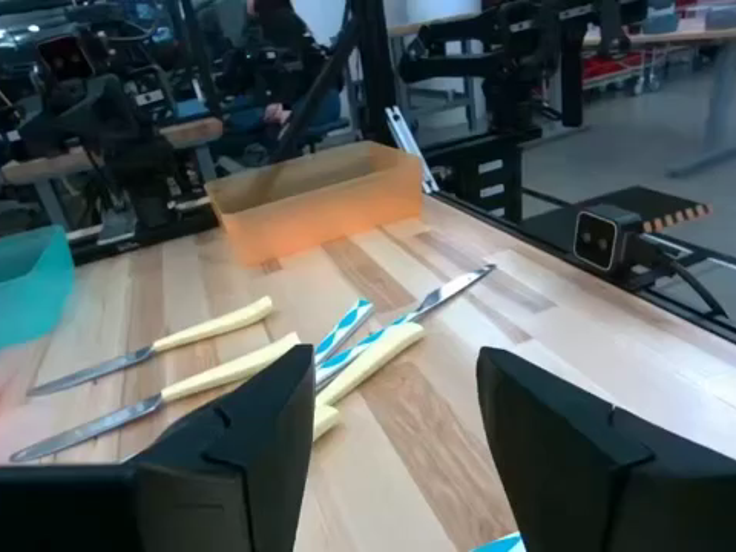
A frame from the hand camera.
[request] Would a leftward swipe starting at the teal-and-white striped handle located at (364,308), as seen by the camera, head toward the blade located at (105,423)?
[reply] yes
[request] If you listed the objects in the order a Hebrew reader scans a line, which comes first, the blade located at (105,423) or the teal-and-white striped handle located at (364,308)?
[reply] the teal-and-white striped handle
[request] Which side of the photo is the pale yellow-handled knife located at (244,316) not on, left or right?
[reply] right
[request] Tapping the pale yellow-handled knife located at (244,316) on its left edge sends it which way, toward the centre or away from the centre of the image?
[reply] toward the centre
